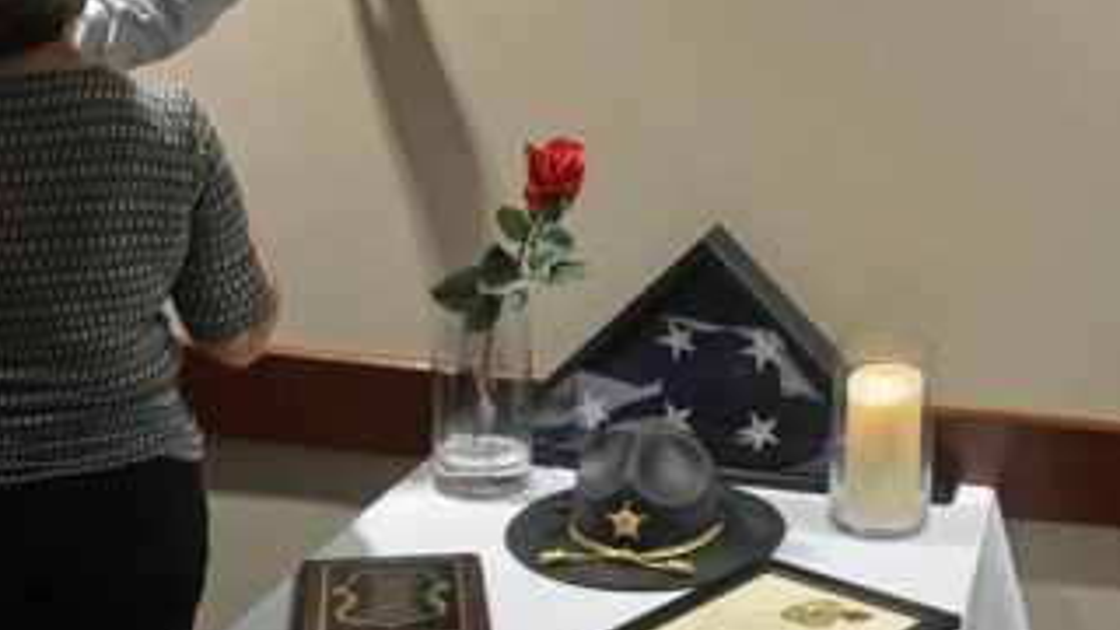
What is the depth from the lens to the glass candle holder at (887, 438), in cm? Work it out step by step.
Edge pixels: (883, 337), (878, 538)
Physical size across the line of sight ≈ 21.7 cm
Size in pixels = √((883 - 878)² + (538 - 337)²) = 201 px
Focal length ≈ 1850 px
Depth = focal length × physical size / size in pixels = 1850 × 21.7 / 201 = 199.7 cm
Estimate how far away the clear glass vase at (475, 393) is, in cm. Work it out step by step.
Edge pixels: (507, 311), (507, 497)
Physical size across the line of sight ≈ 21.0 cm
Size in pixels = 497 - 311 = 186 px
Depth = focal length × physical size / size in pixels = 1850 × 21.0 / 186 = 208.9 cm
